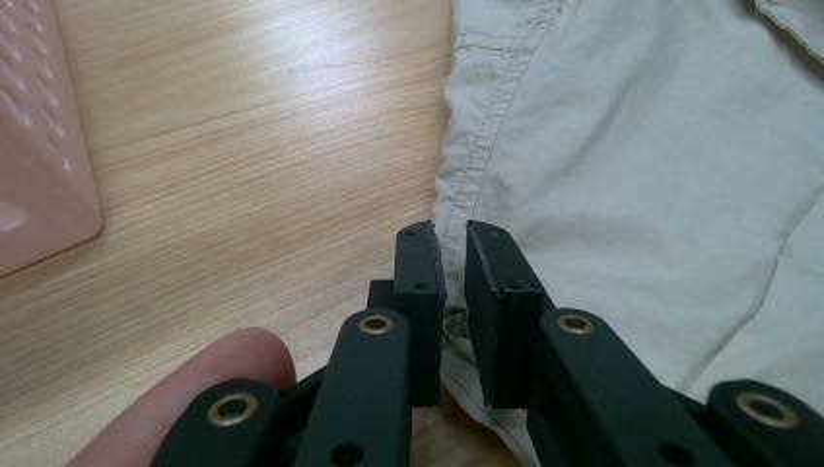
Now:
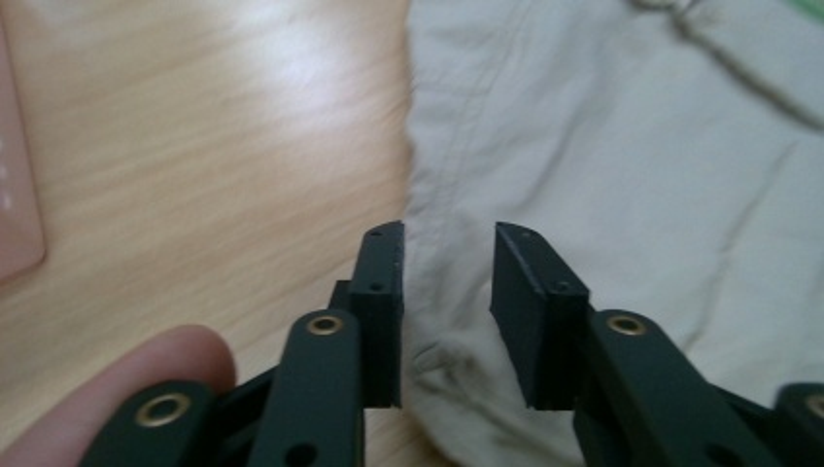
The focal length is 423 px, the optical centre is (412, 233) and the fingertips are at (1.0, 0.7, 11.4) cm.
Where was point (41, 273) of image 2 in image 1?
[98, 246]
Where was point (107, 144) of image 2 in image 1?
[163, 110]
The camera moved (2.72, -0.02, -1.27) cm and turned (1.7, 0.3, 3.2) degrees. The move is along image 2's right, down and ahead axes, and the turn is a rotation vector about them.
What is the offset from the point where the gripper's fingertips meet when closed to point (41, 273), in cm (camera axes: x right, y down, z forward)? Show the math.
Match in image 1: (98, 246)
Lens distortion: small
Corrected for the turn = (98, 246) rotated by (-1.7, -0.3, -3.2) degrees = (96, 276)
Disparity in x = 96 − 41 = 55 px
Pixels from centre = 96 − 412 = -316 px
Depth = (focal length × move right − pixels from centre × move ahead) ÷ disparity = (423 × 2.72 − (-316) × (-1.27)) ÷ 55 = (1150.56 − 401.32) ÷ 55 = 749.24 ÷ 55 = 13.6 cm
Right of the camera = (x − centre x) × depth ÷ focal length = (41 − 412) × 13.6 ÷ 423 = -11.9 cm
Down from the camera = (y − centre y) × depth ÷ focal length = (273 − 233) × 13.6 ÷ 423 = 1.3 cm
From the fingertips = (right, down, depth) − fingertips = (-11.9, 1.3, 13.6) − (1.0, 0.7, 11.4) = (-12.9, 0.6, 2.2) cm
Between the fingers? no
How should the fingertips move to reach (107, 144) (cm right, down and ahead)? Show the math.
Match in image 1: (163, 110)
Lens distortion: small
Corrected for the turn = (163, 110) rotated by (-1.7, -0.3, -3.2) degrees = (156, 137)
Disparity in x = 156 − 107 = 49 px
Pixels from centre = 156 − 412 = -256 px
Depth = (focal length × move right − pixels from centre × move ahead) ÷ disparity = (423 × 2.72 − (-256) × (-1.27)) ÷ 49 = (1150.56 − 325.12) ÷ 49 = 825.44 ÷ 49 = 16.8 cm
Right of the camera = (x − centre x) × depth ÷ focal length = (107 − 412) × 16.8 ÷ 423 = -12.1 cm
Down from the camera = (y − centre y) × depth ÷ focal length = (144 − 233) × 16.8 ÷ 423 = -3.5 cm
From the fingertips = (right, down, depth) − fingertips = (-12.1, -3.5, 16.8) − (1.0, 0.7, 11.4) = (-13.1, -4.2, 5.4) cm
Between the fingers? no
